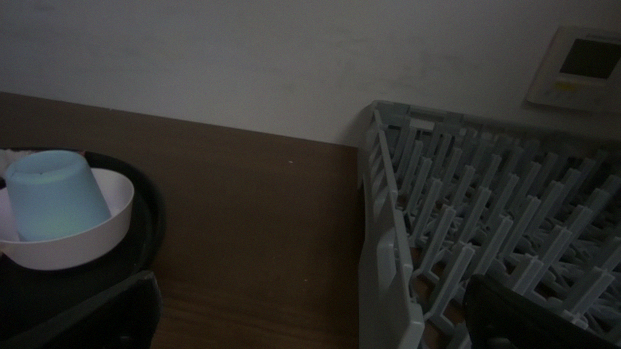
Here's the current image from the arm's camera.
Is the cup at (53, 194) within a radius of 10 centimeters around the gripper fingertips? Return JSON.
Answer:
{"answer": false}
